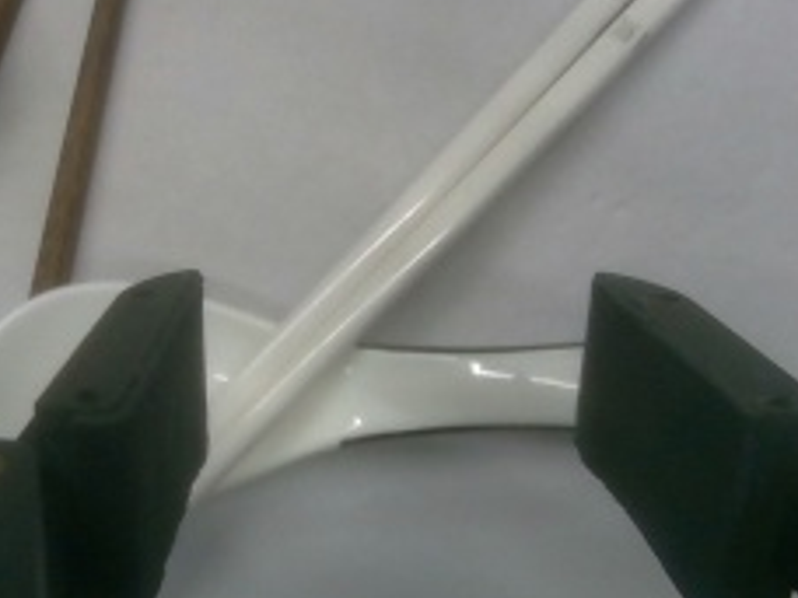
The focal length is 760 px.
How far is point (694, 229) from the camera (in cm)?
14.8
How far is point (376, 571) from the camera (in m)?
0.141
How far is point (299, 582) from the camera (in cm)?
14.3
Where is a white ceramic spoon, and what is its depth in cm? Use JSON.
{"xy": [393, 389], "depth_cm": 13.5}
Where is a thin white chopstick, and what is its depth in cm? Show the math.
Location: (463, 180)
Endpoints: (428, 169), (474, 212)
Size in pixels = sqrt((474 - 428)^2 + (212 - 169)^2) = 63 px
Physical size ≈ 1.3 cm
Depth = focal length * physical size / size in pixels = 760 * 1.3 / 63 = 15.7 cm
